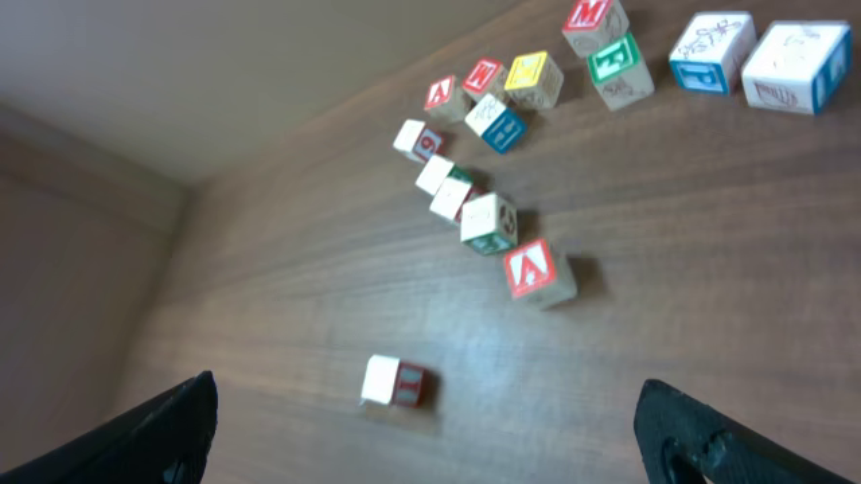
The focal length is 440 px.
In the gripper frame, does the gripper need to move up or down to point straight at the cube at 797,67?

up

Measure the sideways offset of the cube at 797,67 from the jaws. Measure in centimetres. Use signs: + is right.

17.4

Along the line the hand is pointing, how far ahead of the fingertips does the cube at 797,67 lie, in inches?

5.9

